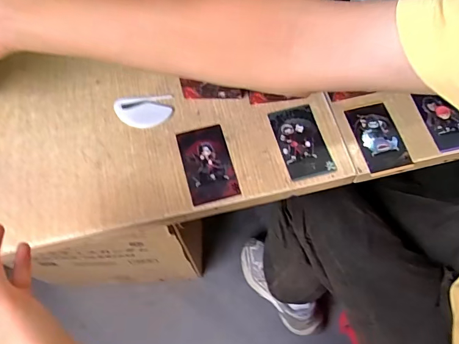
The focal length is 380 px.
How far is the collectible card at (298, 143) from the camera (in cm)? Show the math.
Endpoints: (290, 108), (315, 176)
Actual size ≈ 9.3 cm
Size in pixels = √((315 − 290)² + (176 − 108)²) = 72 px
Depth = focal length × actual size / size in pixels = 380 × 9.3 / 72 = 49.1 cm
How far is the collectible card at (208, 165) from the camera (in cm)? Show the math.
Endpoints: (199, 128), (217, 201)
Actual size ≈ 9.3 cm
Size in pixels = √((217 − 199)² + (201 − 128)²) = 75 px
Depth = focal length × actual size / size in pixels = 380 × 9.3 / 75 = 47.1 cm
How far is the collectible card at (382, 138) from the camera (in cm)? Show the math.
Endpoints: (363, 106), (391, 169)
Actual size ≈ 8.9 cm
Size in pixels = √((391 − 363)² + (169 − 106)²) = 69 px
Depth = focal length × actual size / size in pixels = 380 × 8.9 / 69 = 49.0 cm
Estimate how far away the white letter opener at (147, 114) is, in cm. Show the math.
Endpoints: (114, 112), (173, 108)
Actual size ≈ 7.8 cm
Size in pixels = √((173 − 114)² + (112 − 108)²) = 59 px
Depth = focal length × actual size / size in pixels = 380 × 7.8 / 59 = 50.2 cm
